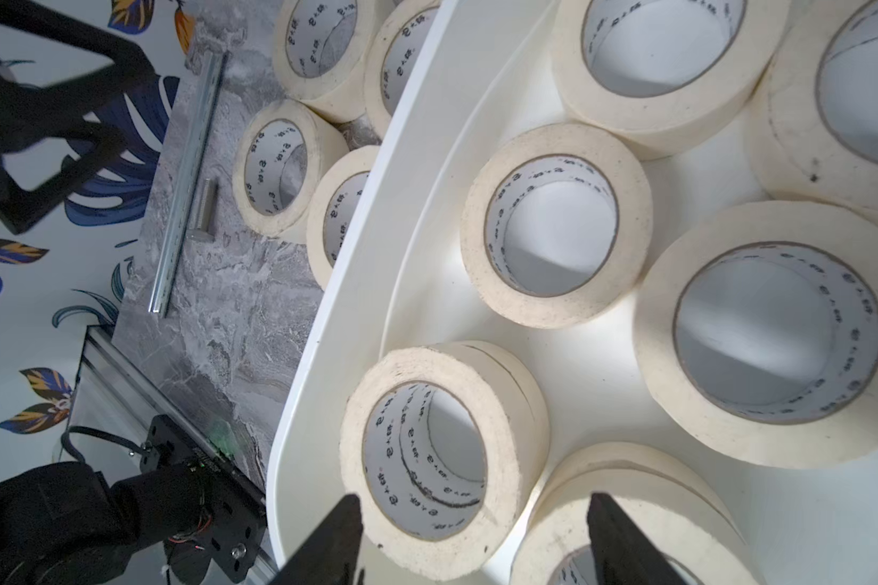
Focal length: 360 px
The roll at pixel (560, 154) has a width of 116mm.
Taking depth into account, the roll at pixel (560, 154) and the bolt at pixel (198, 233) are 398mm apart.
Between the shallow off-white plastic storage box and the bolt at pixel (198, 233), the lens is nearest to the shallow off-white plastic storage box.
